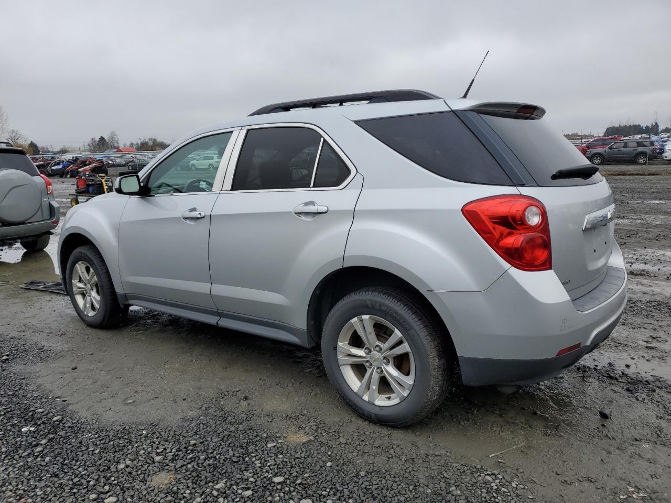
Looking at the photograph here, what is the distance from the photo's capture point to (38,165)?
120ft

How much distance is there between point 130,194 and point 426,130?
2.53 meters

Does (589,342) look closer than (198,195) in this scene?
Yes

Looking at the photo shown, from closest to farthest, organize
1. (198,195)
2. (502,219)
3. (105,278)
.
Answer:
(502,219), (198,195), (105,278)

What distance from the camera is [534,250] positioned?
2.46 metres

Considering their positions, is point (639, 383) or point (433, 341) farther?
point (639, 383)

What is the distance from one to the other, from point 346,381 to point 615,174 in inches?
989

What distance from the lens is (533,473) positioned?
2.51m

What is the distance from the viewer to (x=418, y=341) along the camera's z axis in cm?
268

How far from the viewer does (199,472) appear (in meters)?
2.56

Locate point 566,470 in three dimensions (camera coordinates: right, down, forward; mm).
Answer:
(1120, 1061, 2523)

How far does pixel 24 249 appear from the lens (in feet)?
31.3

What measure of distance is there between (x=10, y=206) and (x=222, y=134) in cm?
558

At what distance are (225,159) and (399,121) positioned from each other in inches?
54.0

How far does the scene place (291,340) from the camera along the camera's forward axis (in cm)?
331

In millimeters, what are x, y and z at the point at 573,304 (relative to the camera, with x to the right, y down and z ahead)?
(1182, 264, 2582)

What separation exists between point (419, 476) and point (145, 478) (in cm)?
132

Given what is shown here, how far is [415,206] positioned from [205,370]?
208 cm

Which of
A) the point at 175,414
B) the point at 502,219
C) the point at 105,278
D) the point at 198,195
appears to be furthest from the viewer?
the point at 105,278

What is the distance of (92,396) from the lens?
11.2 ft

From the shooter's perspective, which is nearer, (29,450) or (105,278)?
(29,450)

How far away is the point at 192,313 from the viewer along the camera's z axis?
3.92m

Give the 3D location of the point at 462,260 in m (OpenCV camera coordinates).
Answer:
(0.61, 0.04, 2.51)
